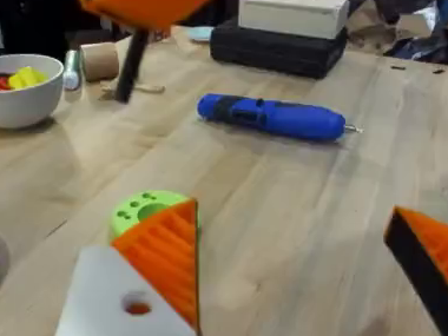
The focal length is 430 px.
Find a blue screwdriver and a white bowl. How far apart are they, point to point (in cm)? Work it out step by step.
Blue screwdriver: at (292, 119), depth ~ 57.0 cm
White bowl: at (7, 110), depth ~ 56.2 cm
Offset in the image plane ~ 37.5 cm
Depth offset = 57.0 - 56.2 = 0.8 cm
Total distance = sqrt(offset in the image plane**2 + depth offset**2) = sqrt(37.5**2 + 0.8**2) = 37.5 cm
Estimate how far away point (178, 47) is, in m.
0.925
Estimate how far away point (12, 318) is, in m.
0.348
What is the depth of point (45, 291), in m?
0.371
